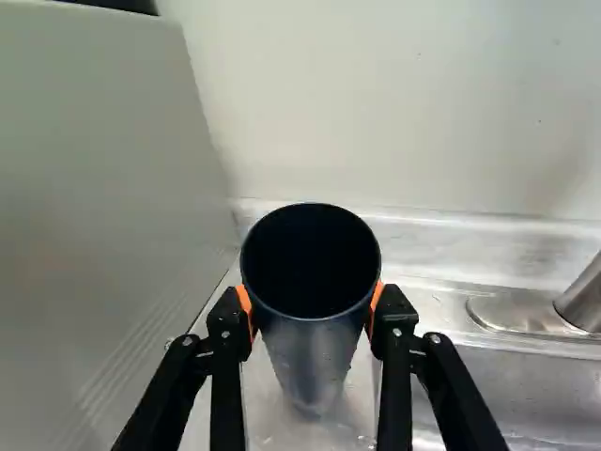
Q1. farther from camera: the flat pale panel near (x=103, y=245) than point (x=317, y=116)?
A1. no

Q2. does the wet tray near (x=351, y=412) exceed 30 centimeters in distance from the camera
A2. no

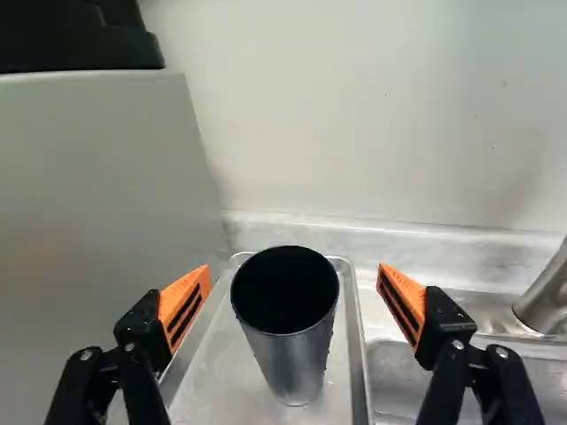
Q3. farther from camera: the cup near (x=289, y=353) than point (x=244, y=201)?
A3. no

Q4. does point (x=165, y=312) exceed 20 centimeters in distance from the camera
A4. no

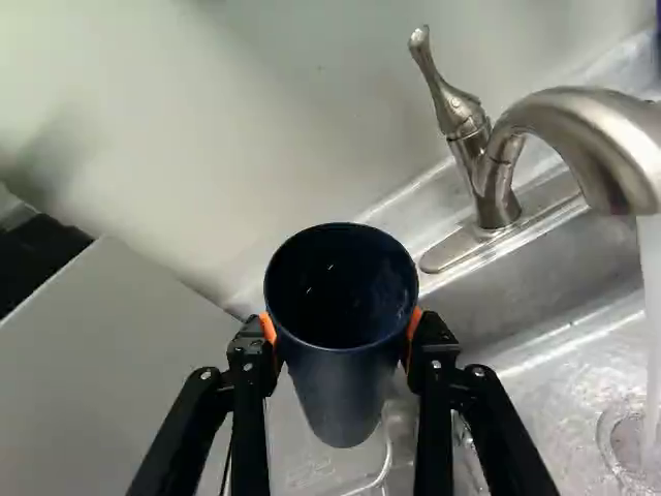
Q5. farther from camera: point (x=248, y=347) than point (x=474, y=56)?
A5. no

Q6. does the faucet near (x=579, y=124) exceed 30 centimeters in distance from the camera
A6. no

